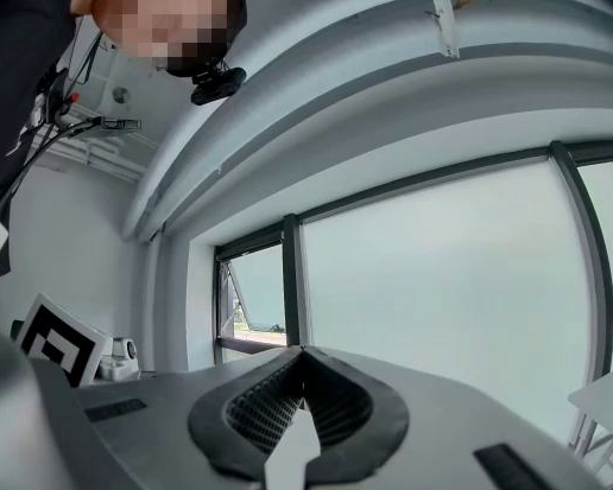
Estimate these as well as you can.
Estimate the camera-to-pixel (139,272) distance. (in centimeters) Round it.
160 cm
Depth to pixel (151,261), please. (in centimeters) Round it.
150 cm
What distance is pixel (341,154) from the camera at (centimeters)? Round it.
71 cm
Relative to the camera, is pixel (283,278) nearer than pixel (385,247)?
nope
